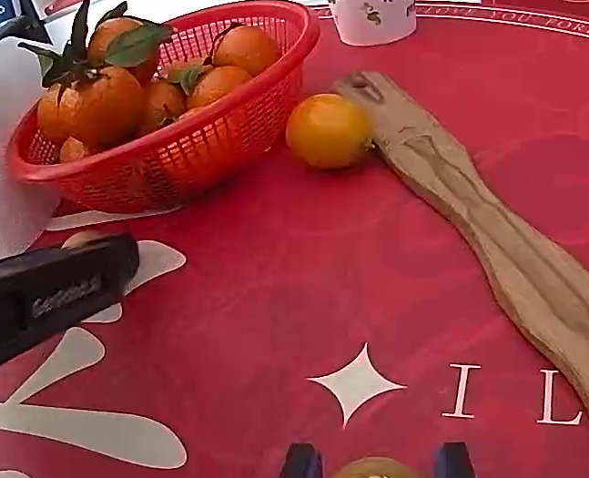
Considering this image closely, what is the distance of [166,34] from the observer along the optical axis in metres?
0.265

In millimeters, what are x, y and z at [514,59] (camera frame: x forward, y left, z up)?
(288, -119, 104)

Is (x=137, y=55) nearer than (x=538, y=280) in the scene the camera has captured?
No

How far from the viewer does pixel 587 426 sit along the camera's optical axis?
0.129 meters

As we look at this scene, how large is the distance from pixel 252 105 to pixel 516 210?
0.113 metres

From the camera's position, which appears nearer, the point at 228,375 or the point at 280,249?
the point at 228,375

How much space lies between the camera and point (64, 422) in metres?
0.185

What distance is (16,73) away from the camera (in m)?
0.277

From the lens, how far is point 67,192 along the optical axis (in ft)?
0.807

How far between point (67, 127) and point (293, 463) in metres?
0.202

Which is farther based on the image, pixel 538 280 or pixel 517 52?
pixel 517 52

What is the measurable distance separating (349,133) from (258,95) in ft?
0.131

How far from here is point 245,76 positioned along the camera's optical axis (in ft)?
0.885

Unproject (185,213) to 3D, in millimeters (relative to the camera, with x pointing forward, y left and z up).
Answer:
(256, 50, 12)

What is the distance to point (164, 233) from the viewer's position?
249 mm

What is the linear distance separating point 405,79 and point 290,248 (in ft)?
0.444

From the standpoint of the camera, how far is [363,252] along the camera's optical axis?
20.3cm
